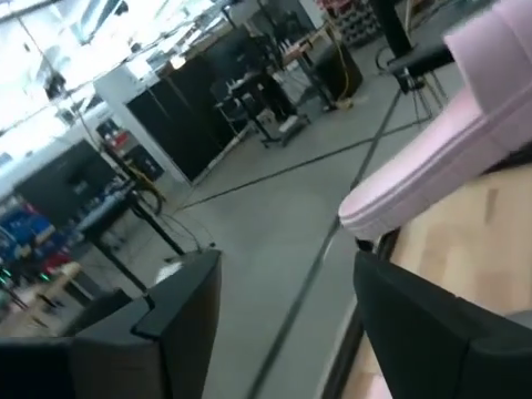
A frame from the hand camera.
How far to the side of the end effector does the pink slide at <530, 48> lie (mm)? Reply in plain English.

It's 116 millimetres right.

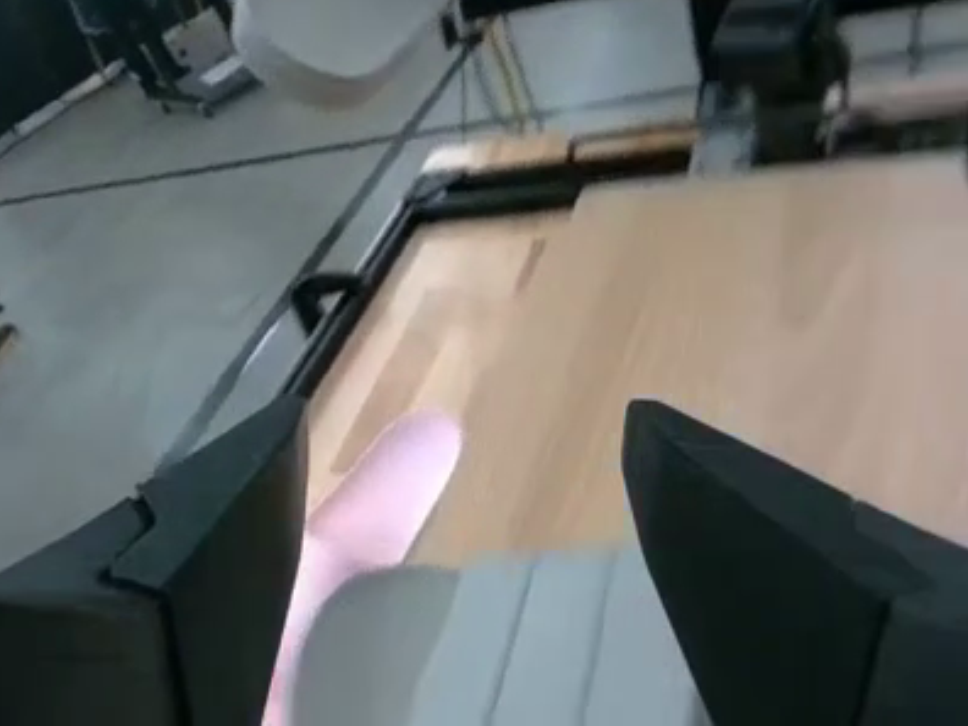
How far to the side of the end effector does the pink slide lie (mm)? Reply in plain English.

It's 31 millimetres left.

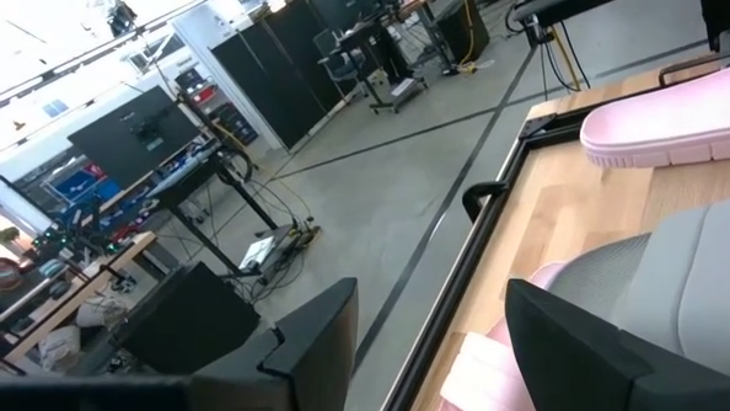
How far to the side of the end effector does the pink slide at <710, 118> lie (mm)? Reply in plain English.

It's 230 millimetres right.

